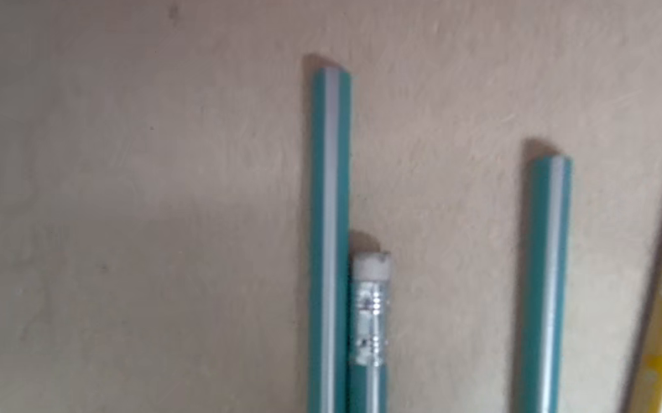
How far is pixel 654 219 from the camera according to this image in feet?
0.333

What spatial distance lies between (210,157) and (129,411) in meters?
0.047

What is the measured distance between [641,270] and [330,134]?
0.061 metres

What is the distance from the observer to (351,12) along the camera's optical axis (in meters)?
0.106

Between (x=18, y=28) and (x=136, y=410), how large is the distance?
68 mm

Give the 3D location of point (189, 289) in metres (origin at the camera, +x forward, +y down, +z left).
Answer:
(0.105, 0.015, 0.026)

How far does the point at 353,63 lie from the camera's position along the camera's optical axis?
0.106m

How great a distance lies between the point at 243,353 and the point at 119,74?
2.04 inches

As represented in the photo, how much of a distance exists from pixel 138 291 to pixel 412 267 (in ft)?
0.166

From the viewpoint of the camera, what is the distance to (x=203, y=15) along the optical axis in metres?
0.108

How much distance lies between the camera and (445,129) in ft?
0.342

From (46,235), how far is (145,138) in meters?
0.025

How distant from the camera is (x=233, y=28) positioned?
0.352 ft

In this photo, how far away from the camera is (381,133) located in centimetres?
10.5

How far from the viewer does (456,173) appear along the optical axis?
10.4 centimetres

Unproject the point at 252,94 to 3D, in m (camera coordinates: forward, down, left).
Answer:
(0.106, -0.018, 0.014)

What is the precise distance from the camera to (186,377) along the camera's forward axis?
104 mm

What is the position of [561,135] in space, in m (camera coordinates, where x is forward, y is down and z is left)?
(0.103, -0.011, -0.041)
